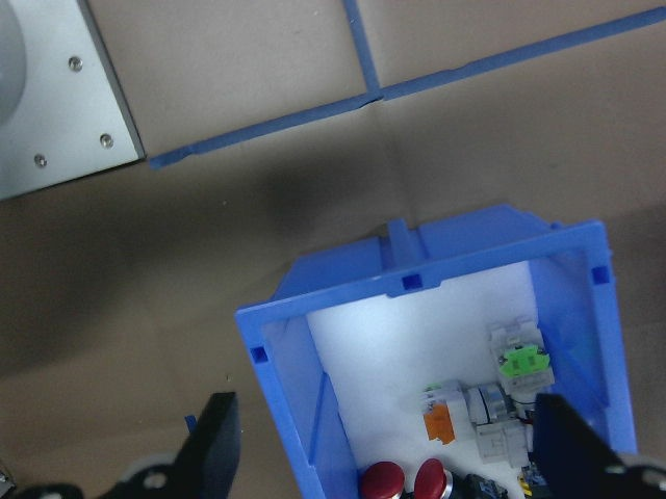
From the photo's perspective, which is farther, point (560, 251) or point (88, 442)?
point (88, 442)

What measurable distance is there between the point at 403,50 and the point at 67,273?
0.330 meters

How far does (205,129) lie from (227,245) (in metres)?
0.094

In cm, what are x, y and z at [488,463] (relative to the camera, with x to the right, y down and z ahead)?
(13.0, 18.4, 41.5)

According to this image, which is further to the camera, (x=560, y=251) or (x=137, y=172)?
(x=137, y=172)

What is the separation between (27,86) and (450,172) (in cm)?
33.0

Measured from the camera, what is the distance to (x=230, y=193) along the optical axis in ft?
1.266

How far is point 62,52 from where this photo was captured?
35.9 centimetres

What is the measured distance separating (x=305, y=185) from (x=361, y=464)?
0.251m

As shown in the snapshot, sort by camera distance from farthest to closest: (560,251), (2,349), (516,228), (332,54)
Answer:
(2,349) > (332,54) > (516,228) > (560,251)

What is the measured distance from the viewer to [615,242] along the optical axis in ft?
1.231

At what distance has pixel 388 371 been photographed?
1.325 ft

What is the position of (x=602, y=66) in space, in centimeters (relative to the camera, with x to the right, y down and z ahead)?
(19.0, -13.3, 34.6)

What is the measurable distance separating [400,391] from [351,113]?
0.231 meters

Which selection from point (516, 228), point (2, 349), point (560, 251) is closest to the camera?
point (560, 251)

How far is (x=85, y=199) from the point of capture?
394 mm

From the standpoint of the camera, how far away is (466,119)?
0.361 m

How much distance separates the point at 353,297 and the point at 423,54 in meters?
0.198

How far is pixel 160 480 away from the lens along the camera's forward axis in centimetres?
10.2

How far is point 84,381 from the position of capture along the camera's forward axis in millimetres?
435

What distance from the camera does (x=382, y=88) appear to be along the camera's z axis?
0.359m

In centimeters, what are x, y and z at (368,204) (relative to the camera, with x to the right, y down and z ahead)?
(2.5, -3.6, 38.1)

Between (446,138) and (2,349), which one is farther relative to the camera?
(2,349)
